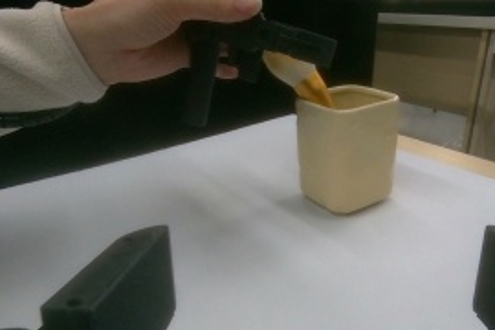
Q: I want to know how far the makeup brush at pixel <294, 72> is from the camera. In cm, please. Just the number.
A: 37.3
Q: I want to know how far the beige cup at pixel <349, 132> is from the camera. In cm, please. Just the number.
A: 36.0
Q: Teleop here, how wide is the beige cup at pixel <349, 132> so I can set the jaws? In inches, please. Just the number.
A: 3.7
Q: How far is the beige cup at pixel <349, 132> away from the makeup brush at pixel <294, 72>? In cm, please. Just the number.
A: 7.9
